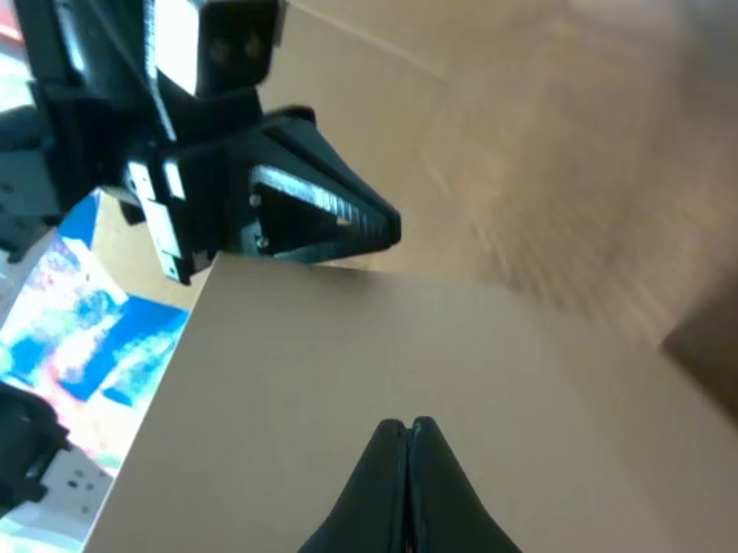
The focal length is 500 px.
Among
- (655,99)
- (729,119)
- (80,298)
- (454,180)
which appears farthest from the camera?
(80,298)

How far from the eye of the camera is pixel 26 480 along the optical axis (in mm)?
404

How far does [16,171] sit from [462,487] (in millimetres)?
284

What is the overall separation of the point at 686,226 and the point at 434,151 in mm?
544

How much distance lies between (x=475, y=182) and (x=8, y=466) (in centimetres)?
50.4

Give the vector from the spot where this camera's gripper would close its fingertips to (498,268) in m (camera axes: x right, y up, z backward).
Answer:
(0.115, 0.042, -0.364)

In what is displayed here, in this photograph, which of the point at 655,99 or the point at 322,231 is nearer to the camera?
the point at 322,231

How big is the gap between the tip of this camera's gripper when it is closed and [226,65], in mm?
183

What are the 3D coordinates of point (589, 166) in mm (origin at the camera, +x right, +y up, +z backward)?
(166, 83, -363)

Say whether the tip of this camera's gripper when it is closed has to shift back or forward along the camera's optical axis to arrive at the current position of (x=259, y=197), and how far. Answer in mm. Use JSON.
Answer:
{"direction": "forward", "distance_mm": 132}

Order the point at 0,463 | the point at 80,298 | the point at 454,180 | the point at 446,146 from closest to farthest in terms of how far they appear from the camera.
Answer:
1. the point at 0,463
2. the point at 454,180
3. the point at 446,146
4. the point at 80,298

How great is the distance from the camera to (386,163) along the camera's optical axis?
90.5 cm

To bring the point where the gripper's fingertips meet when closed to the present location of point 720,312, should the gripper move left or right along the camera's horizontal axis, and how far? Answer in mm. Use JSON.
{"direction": "right", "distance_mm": 162}

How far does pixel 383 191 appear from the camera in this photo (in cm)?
92.8

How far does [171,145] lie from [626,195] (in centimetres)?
27.0

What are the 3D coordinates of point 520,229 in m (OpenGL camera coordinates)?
(0.136, 0.042, -0.439)

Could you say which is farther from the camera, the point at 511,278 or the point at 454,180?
the point at 454,180

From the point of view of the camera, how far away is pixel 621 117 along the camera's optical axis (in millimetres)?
340

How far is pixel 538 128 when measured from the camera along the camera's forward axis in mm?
456

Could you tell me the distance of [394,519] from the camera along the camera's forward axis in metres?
0.063

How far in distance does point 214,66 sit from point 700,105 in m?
0.262

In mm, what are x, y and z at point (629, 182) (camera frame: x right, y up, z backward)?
(171, 62, -314)

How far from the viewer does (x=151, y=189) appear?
21.6 cm

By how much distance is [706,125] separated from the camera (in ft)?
0.868

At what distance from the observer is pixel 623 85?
1.143 ft

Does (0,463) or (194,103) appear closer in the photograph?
(194,103)

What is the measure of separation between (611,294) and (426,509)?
280 millimetres
